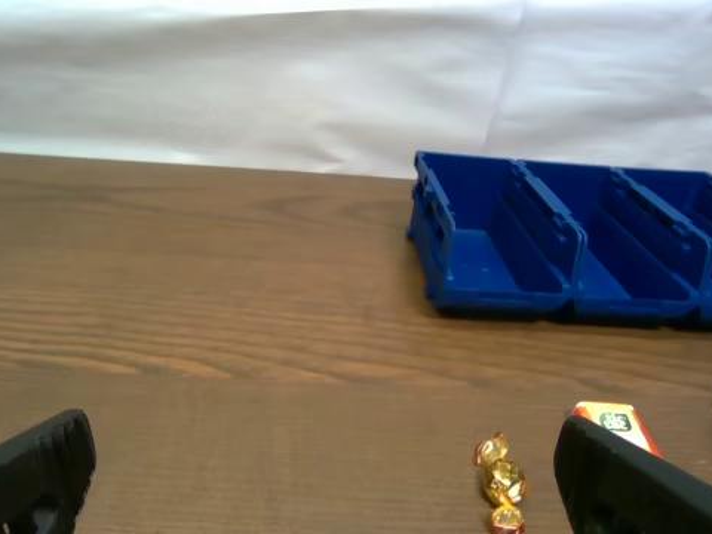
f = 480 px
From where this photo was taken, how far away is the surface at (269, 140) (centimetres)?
58.4 cm.
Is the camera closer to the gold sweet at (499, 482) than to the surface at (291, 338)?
Yep.
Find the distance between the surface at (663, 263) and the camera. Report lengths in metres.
0.414 m.
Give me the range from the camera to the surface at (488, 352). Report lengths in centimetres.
36.7 cm.
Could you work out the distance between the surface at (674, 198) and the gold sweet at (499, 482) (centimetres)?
39.4 cm.
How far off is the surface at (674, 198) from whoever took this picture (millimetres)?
511 mm.
